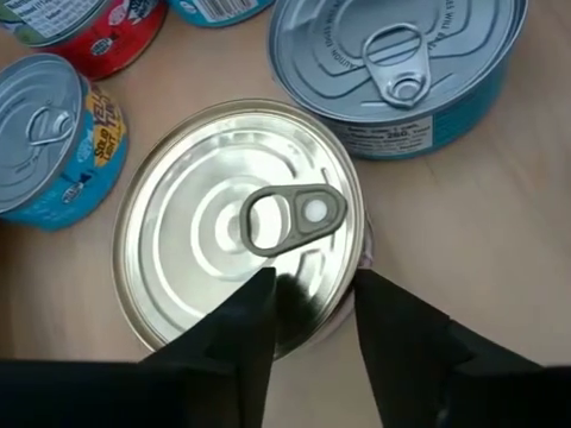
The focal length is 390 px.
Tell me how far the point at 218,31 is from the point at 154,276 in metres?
0.14

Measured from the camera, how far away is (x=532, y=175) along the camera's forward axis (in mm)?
132

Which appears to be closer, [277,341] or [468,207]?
[277,341]

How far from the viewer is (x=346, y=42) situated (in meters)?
0.14

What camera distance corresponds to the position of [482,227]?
0.435ft

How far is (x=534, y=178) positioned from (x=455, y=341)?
0.309ft

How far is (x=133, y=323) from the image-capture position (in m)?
0.12

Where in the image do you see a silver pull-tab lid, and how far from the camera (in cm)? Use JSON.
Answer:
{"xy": [400, 54], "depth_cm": 12.8}

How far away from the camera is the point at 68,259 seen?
0.637 feet

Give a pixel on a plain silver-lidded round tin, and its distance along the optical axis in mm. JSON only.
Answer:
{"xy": [239, 226], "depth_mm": 119}

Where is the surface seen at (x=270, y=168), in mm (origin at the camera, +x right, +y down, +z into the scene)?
(-5, -14, 122)

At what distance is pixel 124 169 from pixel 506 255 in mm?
176

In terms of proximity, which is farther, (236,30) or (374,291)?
(236,30)

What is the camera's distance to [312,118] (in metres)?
0.12

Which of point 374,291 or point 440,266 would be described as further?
point 440,266

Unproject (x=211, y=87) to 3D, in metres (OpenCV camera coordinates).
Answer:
(-0.037, -0.063, 0.192)

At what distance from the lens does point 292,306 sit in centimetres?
10.7

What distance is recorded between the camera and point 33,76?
7.72 inches

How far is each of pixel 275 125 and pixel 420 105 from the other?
4.6cm
